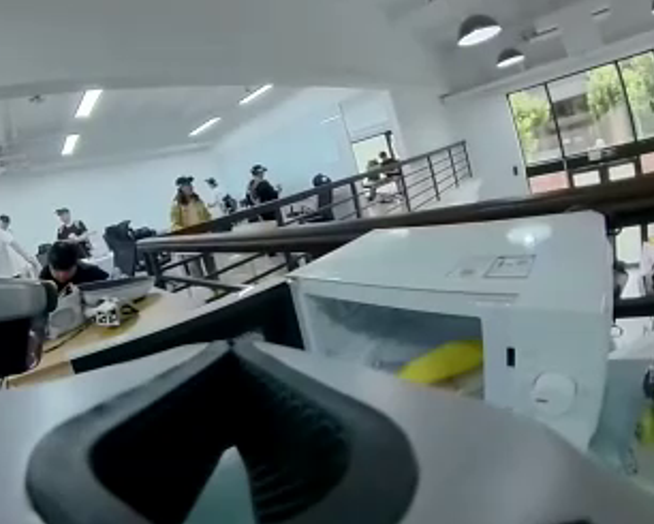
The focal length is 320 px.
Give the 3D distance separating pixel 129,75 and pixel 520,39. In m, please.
Around 6.17 m.

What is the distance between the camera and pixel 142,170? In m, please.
Close to 4.79 m.

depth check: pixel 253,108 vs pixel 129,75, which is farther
It would be pixel 253,108.

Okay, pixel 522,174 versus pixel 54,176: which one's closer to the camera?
I'd say pixel 54,176.

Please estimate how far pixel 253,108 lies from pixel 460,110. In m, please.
The distance is about 3.89 m.

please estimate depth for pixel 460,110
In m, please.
5.67 m or so.

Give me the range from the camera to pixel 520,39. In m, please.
It's about 4.60 m away.

